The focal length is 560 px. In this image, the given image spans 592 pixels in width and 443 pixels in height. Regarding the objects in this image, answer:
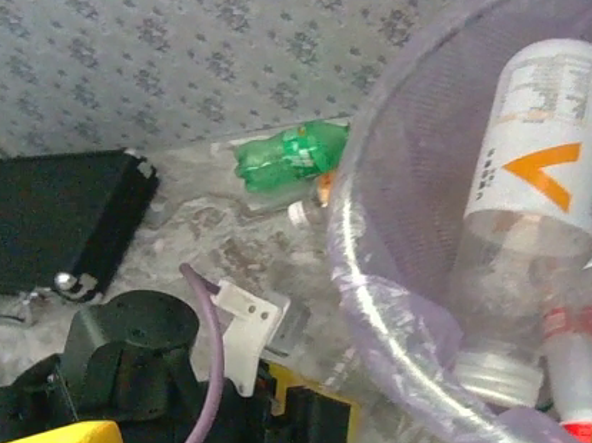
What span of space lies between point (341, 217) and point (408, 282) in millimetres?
43

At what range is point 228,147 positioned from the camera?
0.78 meters

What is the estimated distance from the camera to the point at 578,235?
241 millimetres

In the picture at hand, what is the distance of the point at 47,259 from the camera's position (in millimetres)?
710

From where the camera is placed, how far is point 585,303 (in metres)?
0.23

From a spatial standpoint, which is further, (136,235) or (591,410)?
(136,235)

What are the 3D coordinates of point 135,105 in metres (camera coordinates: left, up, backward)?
(0.225, 0.164, -0.816)

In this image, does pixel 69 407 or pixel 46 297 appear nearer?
pixel 69 407

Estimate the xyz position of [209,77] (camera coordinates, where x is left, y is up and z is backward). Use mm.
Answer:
(110, 185, -737)

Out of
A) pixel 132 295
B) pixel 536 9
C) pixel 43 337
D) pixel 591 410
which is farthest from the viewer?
pixel 43 337

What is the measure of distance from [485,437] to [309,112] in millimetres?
617

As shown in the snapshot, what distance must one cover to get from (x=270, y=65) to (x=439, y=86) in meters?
0.44

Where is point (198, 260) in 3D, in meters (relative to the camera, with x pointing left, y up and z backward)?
(0.116, -0.047, -0.685)

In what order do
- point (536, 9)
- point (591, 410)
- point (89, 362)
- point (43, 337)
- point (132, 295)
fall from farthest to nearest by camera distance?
1. point (43, 337)
2. point (132, 295)
3. point (89, 362)
4. point (536, 9)
5. point (591, 410)

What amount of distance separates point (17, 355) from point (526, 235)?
686 millimetres

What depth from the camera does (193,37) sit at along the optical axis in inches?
27.08

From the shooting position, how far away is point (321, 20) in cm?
62.3

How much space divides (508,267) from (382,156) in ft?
0.27

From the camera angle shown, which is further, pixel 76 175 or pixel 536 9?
pixel 76 175

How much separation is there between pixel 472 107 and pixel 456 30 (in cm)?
4.2

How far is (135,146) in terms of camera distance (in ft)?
2.96

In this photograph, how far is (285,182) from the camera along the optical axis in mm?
661

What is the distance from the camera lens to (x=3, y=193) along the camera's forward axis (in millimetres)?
843
